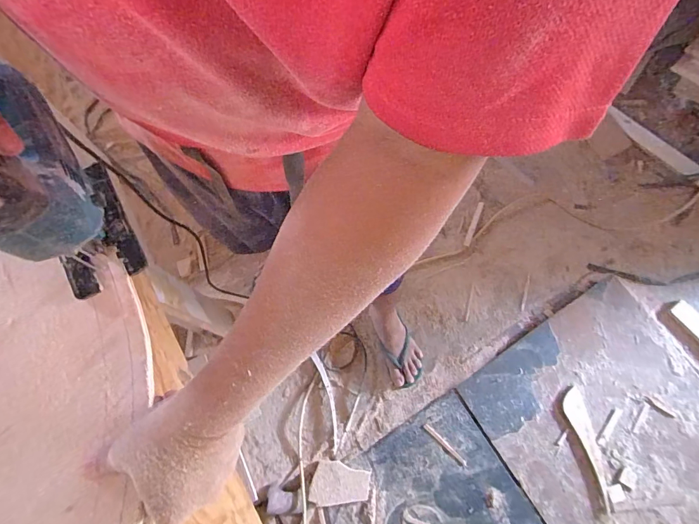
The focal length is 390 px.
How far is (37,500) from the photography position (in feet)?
1.066

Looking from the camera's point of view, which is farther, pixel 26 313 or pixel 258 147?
pixel 26 313

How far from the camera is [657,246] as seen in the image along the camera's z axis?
117.3 cm

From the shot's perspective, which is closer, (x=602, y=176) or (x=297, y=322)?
(x=297, y=322)

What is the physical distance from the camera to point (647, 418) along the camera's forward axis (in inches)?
40.29

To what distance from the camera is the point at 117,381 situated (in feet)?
1.166

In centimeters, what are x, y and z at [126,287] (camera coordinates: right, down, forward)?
(-21.5, 2.5, 38.3)

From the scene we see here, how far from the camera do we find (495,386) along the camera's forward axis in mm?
1073

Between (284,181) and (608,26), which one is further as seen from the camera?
(284,181)

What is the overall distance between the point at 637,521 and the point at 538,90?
1229mm

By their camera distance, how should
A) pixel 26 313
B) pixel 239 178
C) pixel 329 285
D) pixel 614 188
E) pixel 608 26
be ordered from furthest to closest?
pixel 614 188, pixel 239 178, pixel 26 313, pixel 329 285, pixel 608 26

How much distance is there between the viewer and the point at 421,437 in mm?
1045

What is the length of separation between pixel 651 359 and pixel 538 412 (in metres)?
0.353

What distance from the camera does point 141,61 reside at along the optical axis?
22.2 centimetres

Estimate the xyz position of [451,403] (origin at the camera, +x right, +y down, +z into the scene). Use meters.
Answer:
(0.279, 0.385, 1.064)

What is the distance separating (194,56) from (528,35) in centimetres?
17.5

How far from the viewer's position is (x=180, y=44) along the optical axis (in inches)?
8.20

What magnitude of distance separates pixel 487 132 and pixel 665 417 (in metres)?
1.228

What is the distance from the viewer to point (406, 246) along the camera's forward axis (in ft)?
0.712

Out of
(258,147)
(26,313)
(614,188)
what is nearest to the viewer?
(258,147)

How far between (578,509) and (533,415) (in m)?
0.221

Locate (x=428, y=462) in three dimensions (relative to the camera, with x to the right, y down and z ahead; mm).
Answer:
(207, 520, 1025)

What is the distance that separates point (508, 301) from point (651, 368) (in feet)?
1.323
